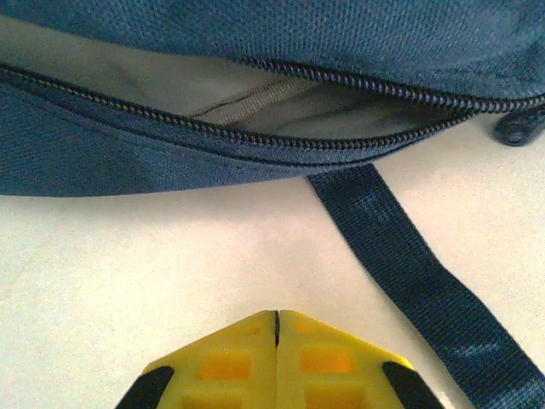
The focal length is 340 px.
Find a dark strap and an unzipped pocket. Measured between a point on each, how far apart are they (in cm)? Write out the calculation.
Dark strap: at (409, 265), depth ≈ 11.7 cm
Unzipped pocket: at (281, 106), depth ≈ 11.9 cm
Offset in the image plane ≈ 7.2 cm
Depth offset = 11.9 − 11.7 = 0.2 cm
Distance = √(offset in the image plane² + depth offset²) = √(7.2² + 0.2²) = 7.2 cm
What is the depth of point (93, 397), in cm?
11.2
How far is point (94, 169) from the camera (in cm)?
10.5
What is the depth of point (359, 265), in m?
0.119
